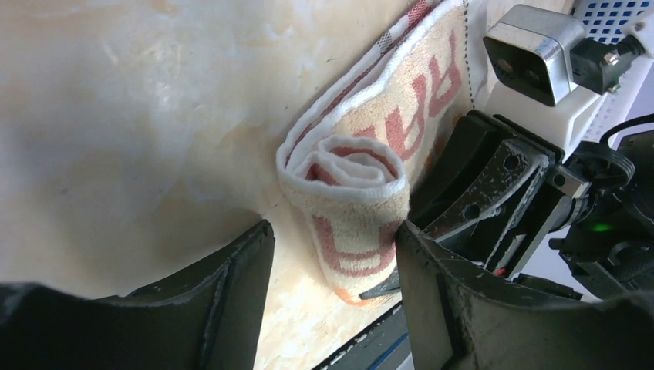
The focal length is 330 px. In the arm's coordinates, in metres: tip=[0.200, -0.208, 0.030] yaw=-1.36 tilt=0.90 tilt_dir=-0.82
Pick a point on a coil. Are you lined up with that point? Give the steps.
Coil: at (351, 181)
Going straight down, the gripper lands at: (332, 228)
Gap right in the picture ≈ 0.000 m
Gap up in the picture ≈ 0.025 m
Picture right, in the arm's axes = (cos(yaw), sin(yaw)) = (cos(-1.36), sin(-1.36)) = (0.209, -0.978)
Picture up, in the arm's axes = (-sin(yaw), cos(yaw)) = (0.978, 0.209)
Move = gap right × picture right + gap up × picture up = 0.000 × (0.209, -0.978) + 0.025 × (0.978, 0.209) = (0.024, 0.005) m
New position = tip + move = (0.200, -0.208) + (0.024, 0.005) = (0.224, -0.203) m
Distance to move = √(0.024² + 0.005²) = 0.025 m
Lined up (within 0.02 m)? 0.025 ≥ 0.02, so no
